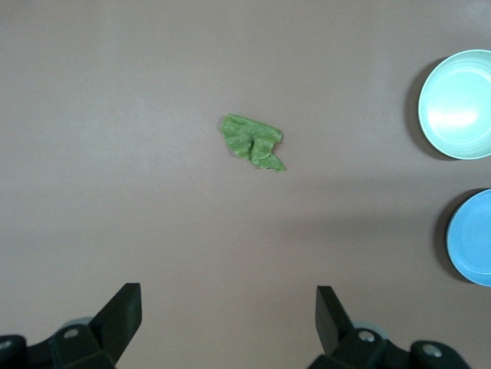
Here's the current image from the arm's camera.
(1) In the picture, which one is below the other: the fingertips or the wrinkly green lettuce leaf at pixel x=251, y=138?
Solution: the fingertips
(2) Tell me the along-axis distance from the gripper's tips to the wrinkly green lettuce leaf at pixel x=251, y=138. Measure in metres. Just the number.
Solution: 0.420
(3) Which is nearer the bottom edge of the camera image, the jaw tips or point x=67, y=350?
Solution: point x=67, y=350
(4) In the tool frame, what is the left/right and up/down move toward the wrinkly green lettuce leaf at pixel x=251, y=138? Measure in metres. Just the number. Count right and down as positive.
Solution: [+0.016, -0.120]
